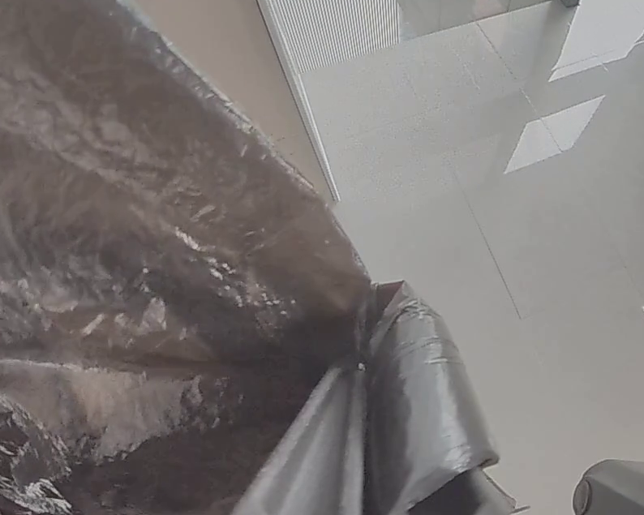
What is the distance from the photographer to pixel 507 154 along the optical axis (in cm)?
132.0

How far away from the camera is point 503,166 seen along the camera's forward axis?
131.2cm

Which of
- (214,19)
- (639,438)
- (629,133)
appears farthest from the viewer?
(629,133)

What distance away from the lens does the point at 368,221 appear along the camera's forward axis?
4.460ft

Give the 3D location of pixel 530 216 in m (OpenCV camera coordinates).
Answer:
(0.667, -0.109, 1.254)

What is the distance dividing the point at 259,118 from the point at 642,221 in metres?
1.249

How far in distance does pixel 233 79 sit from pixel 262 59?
0.075 meters

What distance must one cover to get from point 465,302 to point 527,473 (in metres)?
0.531

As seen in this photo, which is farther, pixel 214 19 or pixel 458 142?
pixel 458 142

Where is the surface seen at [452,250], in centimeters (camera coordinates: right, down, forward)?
(40.1, -1.4, 128.0)

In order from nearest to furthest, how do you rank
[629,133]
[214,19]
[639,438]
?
[214,19], [639,438], [629,133]

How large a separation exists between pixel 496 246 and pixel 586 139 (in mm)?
535

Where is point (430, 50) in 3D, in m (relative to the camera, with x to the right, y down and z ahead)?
(0.428, -0.809, 1.488)

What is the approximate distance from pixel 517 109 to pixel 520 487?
1231 mm

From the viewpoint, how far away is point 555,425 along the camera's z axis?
3.603ft

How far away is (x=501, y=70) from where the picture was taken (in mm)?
1408

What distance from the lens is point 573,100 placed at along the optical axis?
1.317 meters

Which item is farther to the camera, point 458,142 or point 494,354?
point 458,142

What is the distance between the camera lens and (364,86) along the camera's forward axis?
1.502 meters

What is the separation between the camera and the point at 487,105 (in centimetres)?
138.4

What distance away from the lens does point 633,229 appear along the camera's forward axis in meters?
1.167

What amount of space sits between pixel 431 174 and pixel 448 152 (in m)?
0.105

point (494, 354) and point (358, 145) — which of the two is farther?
point (358, 145)
